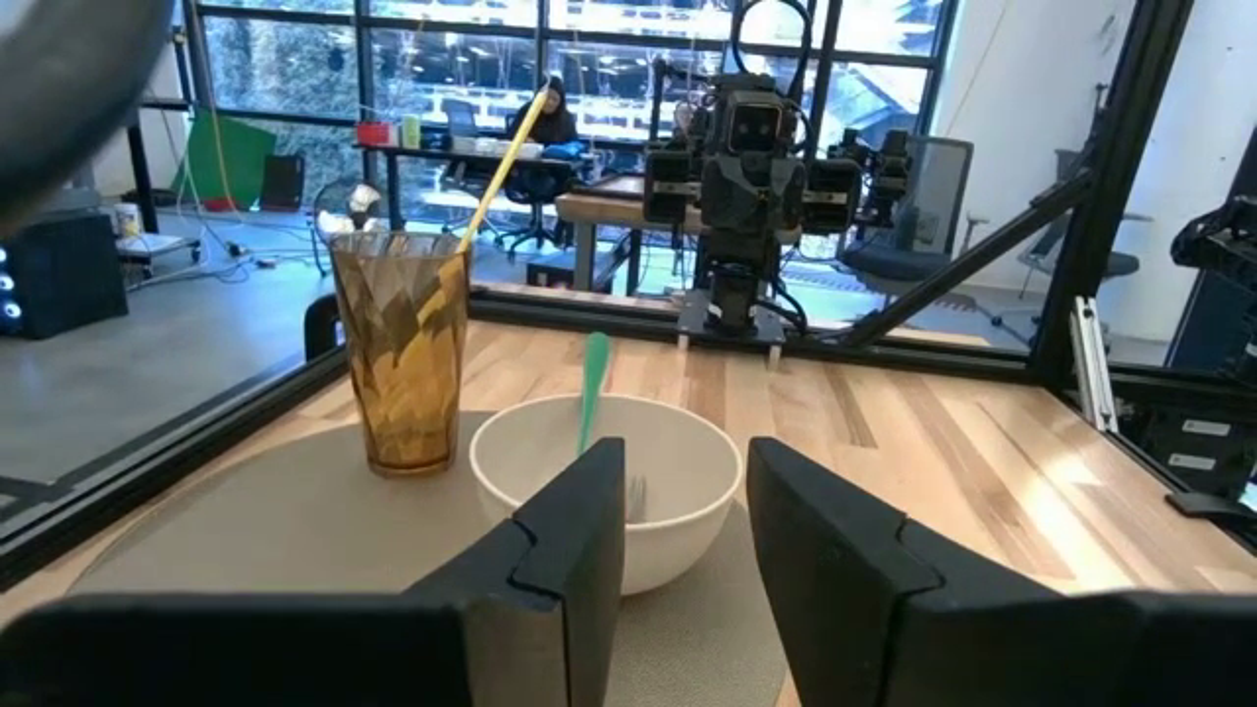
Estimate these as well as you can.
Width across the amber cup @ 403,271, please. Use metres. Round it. It measures about 0.07 m.
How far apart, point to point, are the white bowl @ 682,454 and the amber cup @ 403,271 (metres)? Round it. Roughly 0.21 m in a straight line.
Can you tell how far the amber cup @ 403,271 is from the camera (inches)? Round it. It's 15 in away.
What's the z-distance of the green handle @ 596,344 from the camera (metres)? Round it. Estimated at 0.44 m.
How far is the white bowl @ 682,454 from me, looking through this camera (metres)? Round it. Approximately 0.40 m.
